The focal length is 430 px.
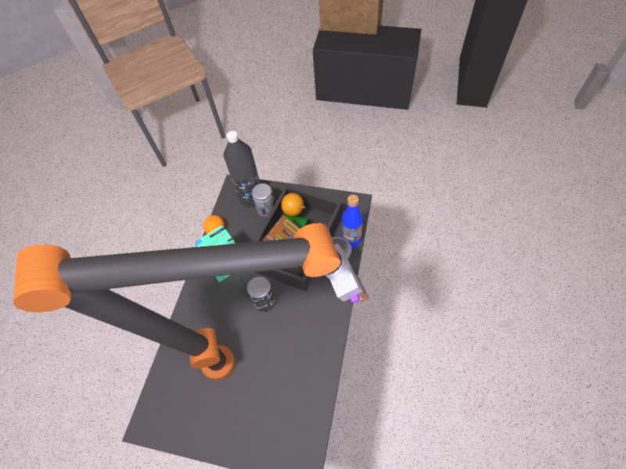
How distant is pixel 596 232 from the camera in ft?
6.839

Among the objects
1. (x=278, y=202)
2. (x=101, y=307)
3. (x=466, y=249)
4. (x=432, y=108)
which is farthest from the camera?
(x=432, y=108)

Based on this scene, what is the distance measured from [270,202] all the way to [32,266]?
2.760 feet

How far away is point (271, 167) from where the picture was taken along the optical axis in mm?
2411

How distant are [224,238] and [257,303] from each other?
21.1 centimetres

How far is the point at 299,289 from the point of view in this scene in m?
1.318

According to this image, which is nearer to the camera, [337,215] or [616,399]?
[337,215]

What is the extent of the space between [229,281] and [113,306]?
0.610m

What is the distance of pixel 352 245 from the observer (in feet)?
4.492

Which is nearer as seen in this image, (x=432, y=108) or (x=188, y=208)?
(x=188, y=208)

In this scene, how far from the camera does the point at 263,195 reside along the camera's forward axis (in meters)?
1.369

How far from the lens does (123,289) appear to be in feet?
6.827

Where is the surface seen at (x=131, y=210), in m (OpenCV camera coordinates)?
(-0.981, -0.129, 2.318)

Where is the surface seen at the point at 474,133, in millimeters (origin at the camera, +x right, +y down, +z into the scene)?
(925, -580, 2450)

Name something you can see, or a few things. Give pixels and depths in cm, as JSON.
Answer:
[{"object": "bottle", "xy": [241, 168], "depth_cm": 130.3}, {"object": "jar", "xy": [263, 199], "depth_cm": 137.0}, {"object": "can", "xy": [261, 294], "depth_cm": 118.6}]

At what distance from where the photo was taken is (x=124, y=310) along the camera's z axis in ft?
2.513

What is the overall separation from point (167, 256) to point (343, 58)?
198.5 cm

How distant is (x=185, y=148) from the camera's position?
2525 millimetres
